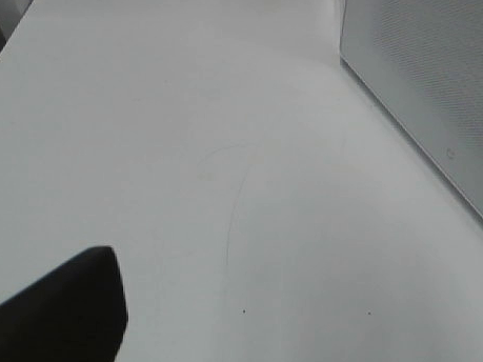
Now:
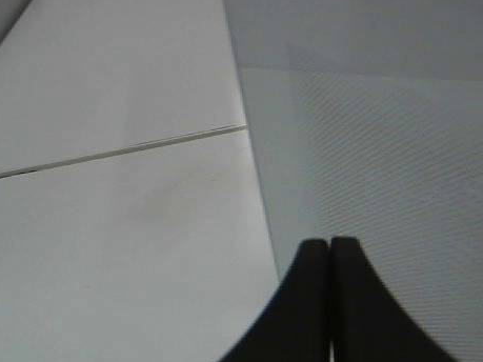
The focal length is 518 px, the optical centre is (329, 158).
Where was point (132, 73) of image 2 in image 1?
out of view
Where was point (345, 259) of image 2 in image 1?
on the gripper
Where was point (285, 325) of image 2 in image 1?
on the gripper
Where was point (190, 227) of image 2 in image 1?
[280, 6]
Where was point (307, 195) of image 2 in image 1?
out of view
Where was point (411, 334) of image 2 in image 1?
on the gripper
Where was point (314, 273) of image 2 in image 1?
on the gripper
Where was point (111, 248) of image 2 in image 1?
[223, 4]
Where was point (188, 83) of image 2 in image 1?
out of view
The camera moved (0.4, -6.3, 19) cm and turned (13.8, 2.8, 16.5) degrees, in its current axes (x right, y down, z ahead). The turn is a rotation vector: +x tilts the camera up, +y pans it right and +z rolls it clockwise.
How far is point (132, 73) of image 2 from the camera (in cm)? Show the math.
Match in image 1: out of view, so can't triangulate
Estimated depth ≈ 71.0 cm
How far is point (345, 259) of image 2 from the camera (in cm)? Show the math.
Match in image 1: it moves with the camera, so can't triangulate
Estimated depth ≈ 10.6 cm
